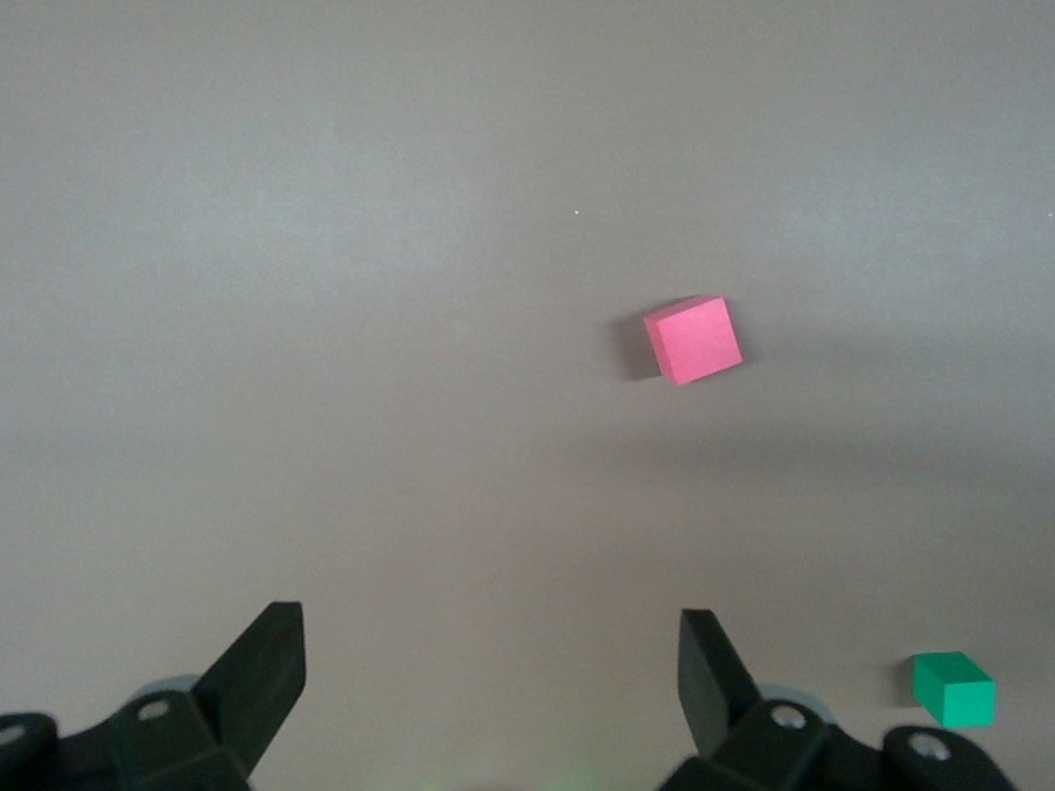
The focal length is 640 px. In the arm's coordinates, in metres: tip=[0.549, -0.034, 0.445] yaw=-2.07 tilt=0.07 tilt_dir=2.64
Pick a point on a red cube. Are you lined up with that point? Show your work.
Red cube: pixel (693, 338)
Spot straight below the gripper: (522, 395)
Gap right in the image ≈ 0.146 m
Gap up in the image ≈ 0.054 m
Image right, in the arm's axes = (cos(yaw), sin(yaw)) = (cos(-2.07), sin(-2.07)) = (-0.479, -0.878)
Image up, in the arm's axes = (-sin(yaw), cos(yaw)) = (0.878, -0.479)
Move = gap right · image right + gap up · image up = 0.146 · (-0.479, -0.878) + 0.054 · (0.878, -0.479) = (-0.023, -0.154) m
Goal = tip + move = (0.549, -0.034) + (-0.023, -0.154) = (0.526, -0.188) m
Distance to move = √((-0.023)² + (-0.154)²) = 0.156 m
Lined up (within 0.02 m)? 0.156 ≥ 0.02, so no
